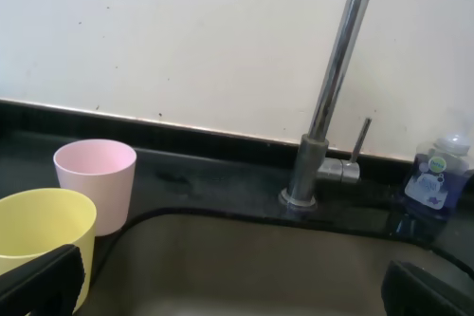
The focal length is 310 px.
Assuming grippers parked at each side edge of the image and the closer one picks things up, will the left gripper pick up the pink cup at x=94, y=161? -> Yes.
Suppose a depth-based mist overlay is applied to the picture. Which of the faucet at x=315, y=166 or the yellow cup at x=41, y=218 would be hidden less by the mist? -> The yellow cup.
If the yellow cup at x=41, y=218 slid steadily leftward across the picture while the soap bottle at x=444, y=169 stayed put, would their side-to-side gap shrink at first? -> No.
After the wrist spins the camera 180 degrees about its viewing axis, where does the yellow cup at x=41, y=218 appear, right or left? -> Right.
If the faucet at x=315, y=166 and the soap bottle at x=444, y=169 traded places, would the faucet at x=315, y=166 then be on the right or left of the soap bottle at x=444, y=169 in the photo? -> Right.
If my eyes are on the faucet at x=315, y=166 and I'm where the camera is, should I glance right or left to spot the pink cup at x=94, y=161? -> Left.
